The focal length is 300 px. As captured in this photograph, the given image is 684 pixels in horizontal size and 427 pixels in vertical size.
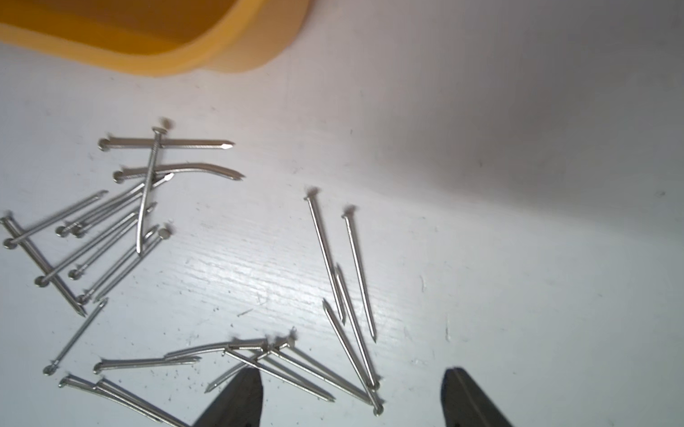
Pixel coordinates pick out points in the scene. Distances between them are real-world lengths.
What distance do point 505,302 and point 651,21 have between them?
0.139 metres

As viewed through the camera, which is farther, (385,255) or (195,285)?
(195,285)

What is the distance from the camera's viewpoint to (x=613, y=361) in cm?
16.6

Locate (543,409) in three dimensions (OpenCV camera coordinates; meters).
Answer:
(0.120, 0.109, 0.178)

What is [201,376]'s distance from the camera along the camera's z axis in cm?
20.4

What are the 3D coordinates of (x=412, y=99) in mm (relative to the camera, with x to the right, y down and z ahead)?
(35, -53, 150)

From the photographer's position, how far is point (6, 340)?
0.719ft

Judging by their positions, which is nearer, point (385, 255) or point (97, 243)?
point (385, 255)

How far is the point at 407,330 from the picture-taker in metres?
0.178

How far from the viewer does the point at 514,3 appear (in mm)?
135

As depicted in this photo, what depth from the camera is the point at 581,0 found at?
0.131 metres

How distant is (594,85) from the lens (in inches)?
5.43

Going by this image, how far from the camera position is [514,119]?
0.146 metres

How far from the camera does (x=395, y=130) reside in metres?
0.154

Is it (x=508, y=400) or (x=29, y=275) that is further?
(x=29, y=275)

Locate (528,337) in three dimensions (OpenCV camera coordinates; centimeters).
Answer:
(10.6, 6.6, 16.9)

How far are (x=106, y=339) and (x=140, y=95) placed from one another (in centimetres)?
15.1

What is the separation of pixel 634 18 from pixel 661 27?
0.041 feet

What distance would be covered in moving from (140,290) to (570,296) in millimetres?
253

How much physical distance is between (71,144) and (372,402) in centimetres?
23.0

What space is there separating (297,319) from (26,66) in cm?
20.2
